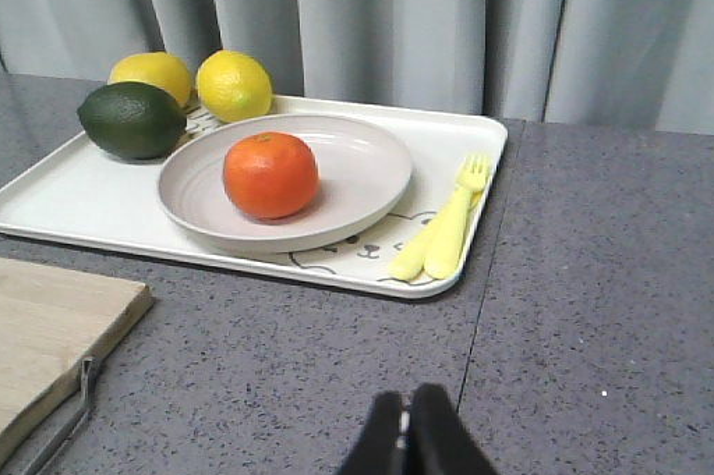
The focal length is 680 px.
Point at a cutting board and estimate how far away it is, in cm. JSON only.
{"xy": [34, 316], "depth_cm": 42.3}
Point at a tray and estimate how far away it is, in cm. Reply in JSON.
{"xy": [85, 198], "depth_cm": 56.1}
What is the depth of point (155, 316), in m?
0.443
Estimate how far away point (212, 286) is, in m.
0.470
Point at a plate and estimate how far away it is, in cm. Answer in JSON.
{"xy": [364, 165], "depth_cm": 58.8}
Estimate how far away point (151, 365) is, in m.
0.407
